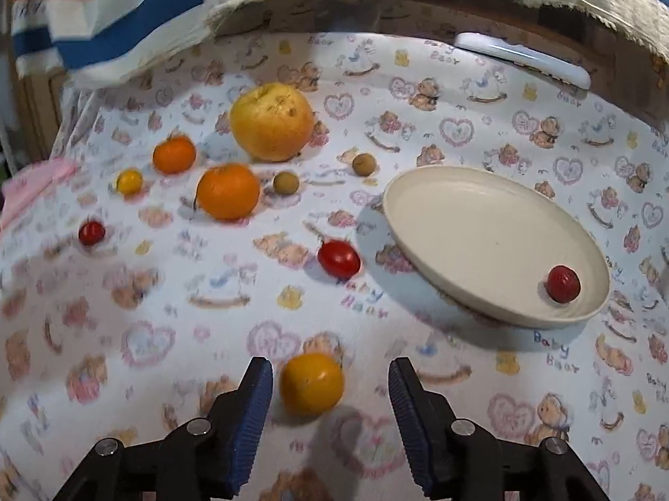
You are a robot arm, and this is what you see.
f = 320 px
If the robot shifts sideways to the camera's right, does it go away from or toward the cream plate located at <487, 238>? Toward
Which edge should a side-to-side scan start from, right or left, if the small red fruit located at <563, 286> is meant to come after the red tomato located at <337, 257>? Left
